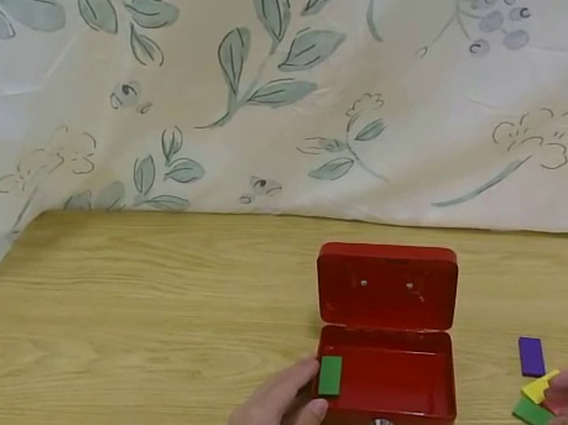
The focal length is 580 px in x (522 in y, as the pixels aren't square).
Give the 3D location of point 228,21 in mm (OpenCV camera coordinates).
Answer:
(-58, -222, 602)

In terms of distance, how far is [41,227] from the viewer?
0.780 metres

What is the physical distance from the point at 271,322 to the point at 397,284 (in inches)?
6.01

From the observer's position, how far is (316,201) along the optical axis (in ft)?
2.411

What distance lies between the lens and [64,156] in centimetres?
68.0

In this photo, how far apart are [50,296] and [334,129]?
1.259 feet

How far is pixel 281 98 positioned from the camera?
62.7cm

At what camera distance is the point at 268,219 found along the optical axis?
0.755 metres

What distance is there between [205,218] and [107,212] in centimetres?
13.6

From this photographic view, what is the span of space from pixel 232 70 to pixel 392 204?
0.866ft

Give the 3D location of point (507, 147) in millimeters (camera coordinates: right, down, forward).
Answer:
(253, -82, 642)

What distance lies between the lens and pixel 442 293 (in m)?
0.526

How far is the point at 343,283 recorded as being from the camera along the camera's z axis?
555mm

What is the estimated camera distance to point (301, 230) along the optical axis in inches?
28.84

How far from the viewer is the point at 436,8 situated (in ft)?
1.813

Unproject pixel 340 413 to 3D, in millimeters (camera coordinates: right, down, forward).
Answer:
(52, 203, 537)
